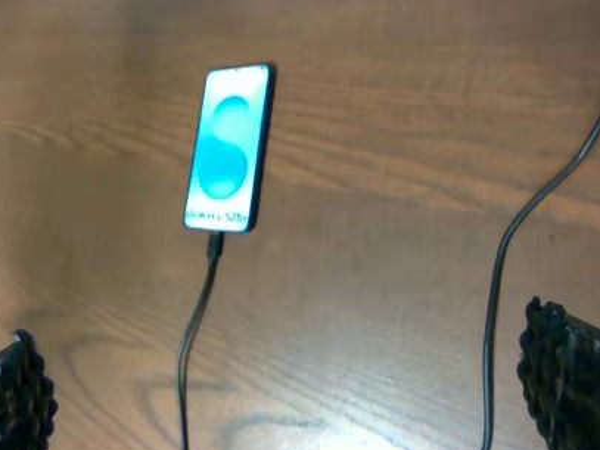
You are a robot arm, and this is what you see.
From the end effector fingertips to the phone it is 14 in.
